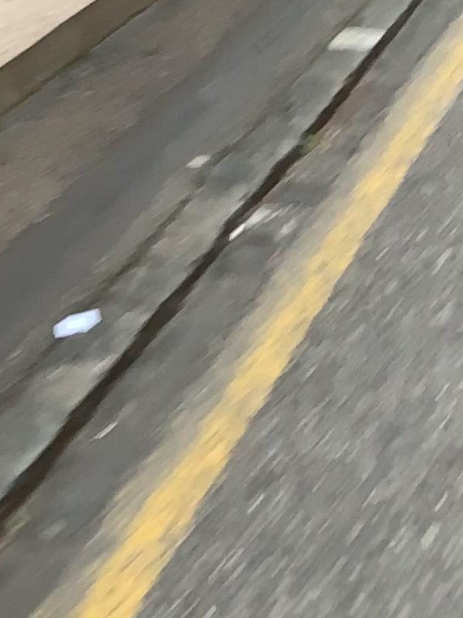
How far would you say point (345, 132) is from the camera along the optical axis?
9.93 ft

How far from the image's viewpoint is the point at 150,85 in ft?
10.6

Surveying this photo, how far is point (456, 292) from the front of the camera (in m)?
2.34

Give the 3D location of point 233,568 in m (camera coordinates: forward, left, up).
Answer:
(1.78, 0.00, -0.36)

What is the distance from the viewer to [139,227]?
2609 mm

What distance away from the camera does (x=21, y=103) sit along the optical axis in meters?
3.15

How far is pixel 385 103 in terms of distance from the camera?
3.18 m

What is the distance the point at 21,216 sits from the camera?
265 centimetres

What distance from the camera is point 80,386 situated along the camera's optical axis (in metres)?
2.14

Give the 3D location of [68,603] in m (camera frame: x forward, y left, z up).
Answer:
(1.74, 0.22, -0.41)

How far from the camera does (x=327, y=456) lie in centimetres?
197

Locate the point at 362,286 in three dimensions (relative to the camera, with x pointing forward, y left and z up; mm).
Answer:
(2394, -250, 44)
